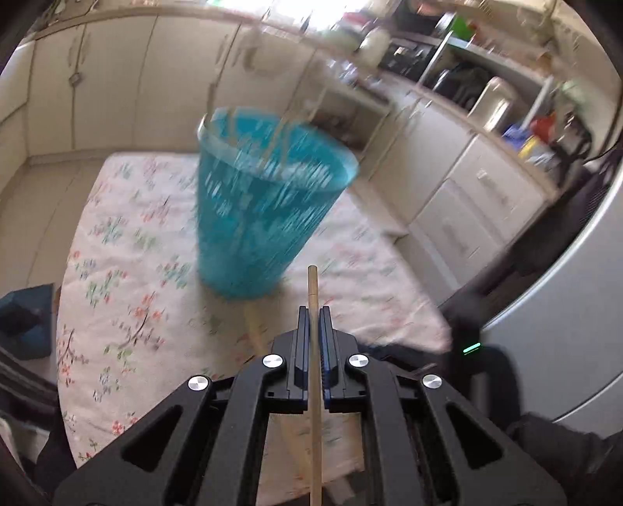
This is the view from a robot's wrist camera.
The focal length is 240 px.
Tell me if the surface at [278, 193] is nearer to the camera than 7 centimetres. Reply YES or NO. NO
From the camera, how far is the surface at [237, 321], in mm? 229 millimetres, roughly.
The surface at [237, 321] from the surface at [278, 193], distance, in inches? The distance is about 5.6 inches.
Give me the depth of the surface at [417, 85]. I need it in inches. 37.9 inches.
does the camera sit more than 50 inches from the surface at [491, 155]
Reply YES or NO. NO
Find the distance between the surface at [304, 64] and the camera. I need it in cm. It's 85.7 centimetres away.
